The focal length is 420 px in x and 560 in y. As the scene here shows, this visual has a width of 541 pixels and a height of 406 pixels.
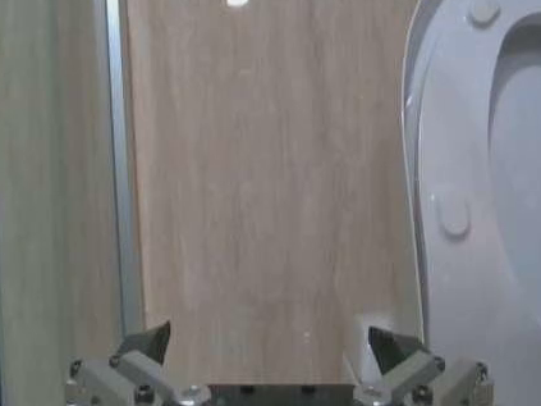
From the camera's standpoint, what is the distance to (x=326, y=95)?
80.0 centimetres

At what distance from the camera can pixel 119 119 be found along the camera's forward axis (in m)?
0.737

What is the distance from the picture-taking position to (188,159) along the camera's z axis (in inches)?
31.17

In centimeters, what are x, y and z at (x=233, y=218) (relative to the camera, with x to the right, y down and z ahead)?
(-7.0, 2.3, 78.5)

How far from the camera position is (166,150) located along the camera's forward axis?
0.793 meters

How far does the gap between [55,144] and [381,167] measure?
58.1cm

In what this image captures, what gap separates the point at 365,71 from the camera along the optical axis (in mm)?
804

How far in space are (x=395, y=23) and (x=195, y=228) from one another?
490mm

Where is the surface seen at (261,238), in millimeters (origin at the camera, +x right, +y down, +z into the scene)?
(-16, 52, 782)

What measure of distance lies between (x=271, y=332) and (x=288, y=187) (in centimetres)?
20.6

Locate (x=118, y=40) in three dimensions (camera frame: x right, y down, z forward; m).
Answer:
(-0.275, -0.220, 0.739)

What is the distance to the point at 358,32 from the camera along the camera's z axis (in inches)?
31.87

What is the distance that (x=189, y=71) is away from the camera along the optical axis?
31.62 inches

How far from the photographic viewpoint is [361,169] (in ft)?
2.592

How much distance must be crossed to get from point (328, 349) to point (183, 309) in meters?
0.276

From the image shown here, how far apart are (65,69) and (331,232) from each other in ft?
1.743

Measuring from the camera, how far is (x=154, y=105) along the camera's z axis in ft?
2.620

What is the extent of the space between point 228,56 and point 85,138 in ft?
0.955
